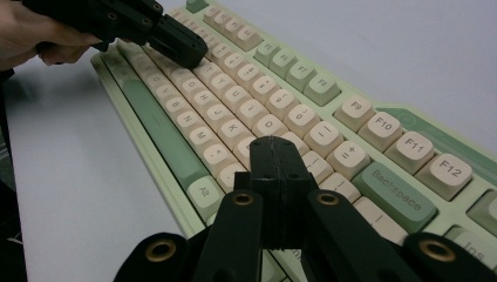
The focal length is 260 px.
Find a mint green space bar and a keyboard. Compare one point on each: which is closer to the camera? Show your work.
Mint green space bar: at (189, 169), depth ≈ 15.3 cm
Keyboard: at (415, 178), depth ≈ 13.2 cm
Compare the depths: 13.2 < 15.3
Answer: keyboard
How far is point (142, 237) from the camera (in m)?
0.160
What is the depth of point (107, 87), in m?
0.221
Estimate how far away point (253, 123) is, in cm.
16.6
